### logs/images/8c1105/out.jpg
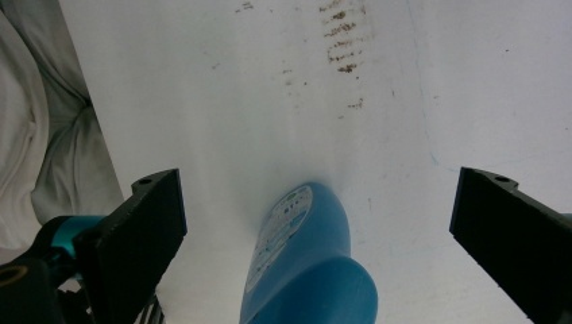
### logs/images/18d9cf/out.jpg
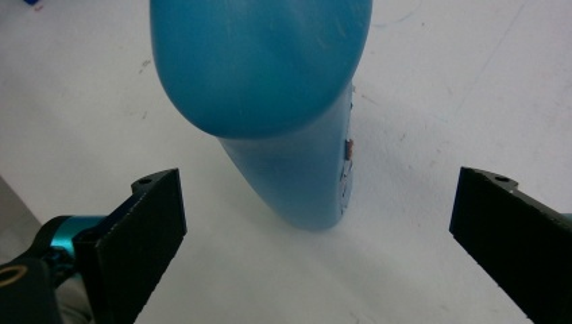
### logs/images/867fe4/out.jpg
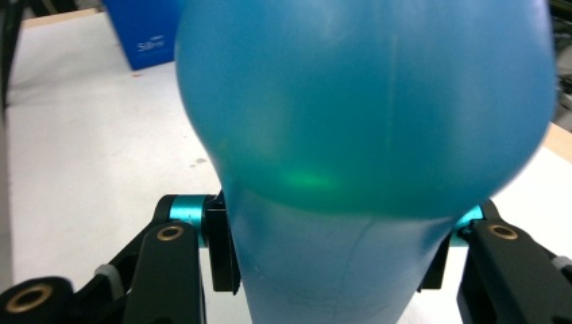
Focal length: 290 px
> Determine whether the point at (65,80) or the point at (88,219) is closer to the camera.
The point at (88,219).
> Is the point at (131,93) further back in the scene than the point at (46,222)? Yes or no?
Yes.
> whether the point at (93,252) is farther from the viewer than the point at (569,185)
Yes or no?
No.
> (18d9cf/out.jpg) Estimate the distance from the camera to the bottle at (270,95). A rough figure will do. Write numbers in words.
Six centimetres.
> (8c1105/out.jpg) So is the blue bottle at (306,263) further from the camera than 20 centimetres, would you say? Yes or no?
No.
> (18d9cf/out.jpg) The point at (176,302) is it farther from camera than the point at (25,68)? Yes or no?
No.
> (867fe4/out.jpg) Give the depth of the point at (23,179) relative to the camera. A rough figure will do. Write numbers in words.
Twenty-eight centimetres.
